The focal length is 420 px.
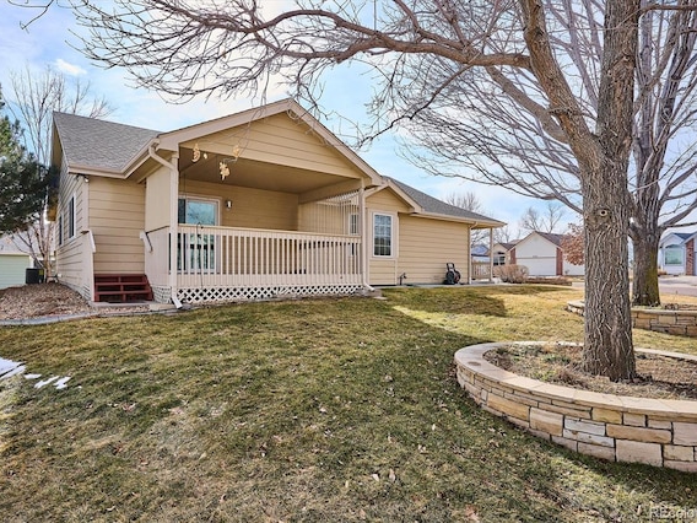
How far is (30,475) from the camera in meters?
2.91

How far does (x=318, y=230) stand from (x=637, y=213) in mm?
7270

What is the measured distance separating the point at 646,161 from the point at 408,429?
7009mm

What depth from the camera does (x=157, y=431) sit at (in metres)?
3.37

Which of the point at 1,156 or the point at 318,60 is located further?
the point at 1,156

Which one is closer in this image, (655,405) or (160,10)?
(655,405)

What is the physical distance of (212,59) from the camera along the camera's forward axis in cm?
418

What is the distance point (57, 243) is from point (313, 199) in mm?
10540

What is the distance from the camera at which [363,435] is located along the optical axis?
11.0ft

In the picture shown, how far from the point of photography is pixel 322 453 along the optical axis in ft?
10.2

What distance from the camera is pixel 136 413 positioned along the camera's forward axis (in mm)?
3663

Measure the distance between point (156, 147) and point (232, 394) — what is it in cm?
534

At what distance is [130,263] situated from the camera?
971 cm

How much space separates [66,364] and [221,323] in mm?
2095

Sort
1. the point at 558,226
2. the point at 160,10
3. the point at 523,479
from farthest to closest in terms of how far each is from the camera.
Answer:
the point at 558,226, the point at 160,10, the point at 523,479

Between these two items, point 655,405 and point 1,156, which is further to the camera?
point 1,156

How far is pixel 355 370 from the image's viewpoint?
15.1 ft

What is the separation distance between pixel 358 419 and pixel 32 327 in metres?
5.82

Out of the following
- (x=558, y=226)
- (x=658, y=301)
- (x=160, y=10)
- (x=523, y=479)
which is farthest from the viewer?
(x=558, y=226)

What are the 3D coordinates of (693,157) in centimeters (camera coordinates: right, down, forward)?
(553, -166, 693)

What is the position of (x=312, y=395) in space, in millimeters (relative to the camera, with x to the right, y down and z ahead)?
(-341, 1255, 3935)

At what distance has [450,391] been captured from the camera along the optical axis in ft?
13.9

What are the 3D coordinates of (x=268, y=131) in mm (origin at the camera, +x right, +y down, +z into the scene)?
(-1627, -2610, 8471)
